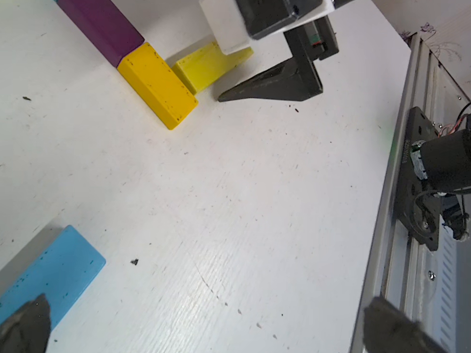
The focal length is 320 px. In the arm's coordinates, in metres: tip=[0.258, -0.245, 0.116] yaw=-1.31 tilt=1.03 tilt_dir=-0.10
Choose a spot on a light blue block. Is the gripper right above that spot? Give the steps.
Light blue block: at (50, 281)
Going straight down, the gripper lands at: (106, 309)
Error right in the picture ≈ -0.033 m
Error up in the picture ≈ 0.013 m
Picture right, in the arm's axes = (cos(yaw), sin(yaw)) = (cos(-1.31), sin(-1.31)) = (0.258, -0.966)
Picture up, in the arm's axes = (-sin(yaw), cos(yaw)) = (0.966, 0.258)
Move = error right · picture right + error up · picture up = -0.033 · (0.258, -0.966) + 0.013 · (0.966, 0.258) = (0.004, 0.035) m
New position = tip + move = (0.258, -0.245) + (0.004, 0.035) = (0.262, -0.210) m
Length of the move = √(0.004² + 0.035²) = 0.035 m
Lined up (within 0.02 m)? 0.035 ≥ 0.02, so no
